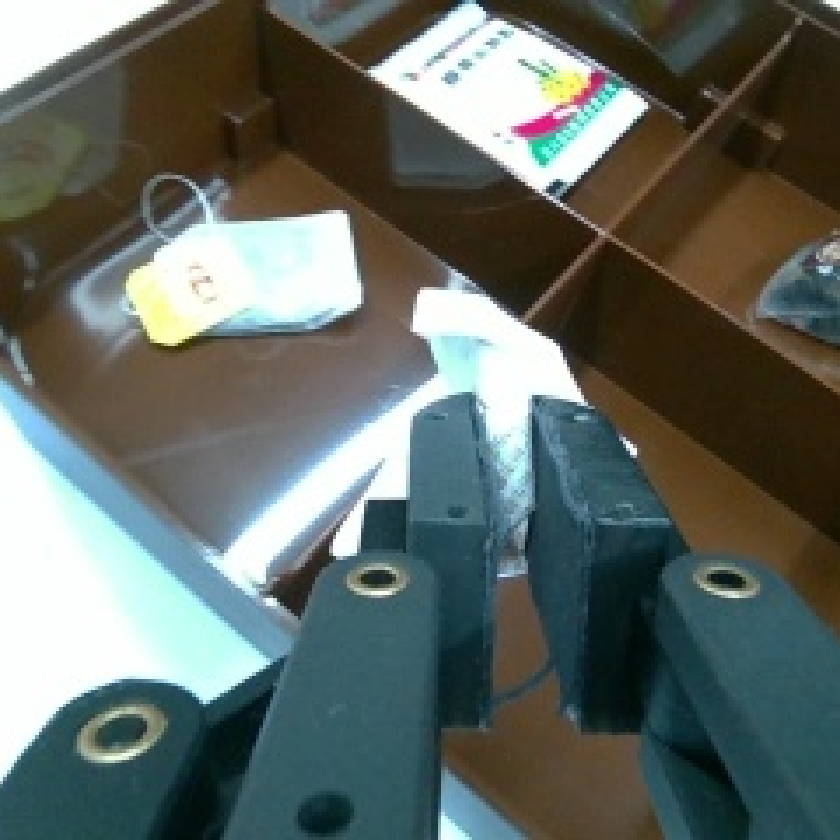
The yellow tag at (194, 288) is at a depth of 22 cm.
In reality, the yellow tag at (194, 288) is 3 cm wide.
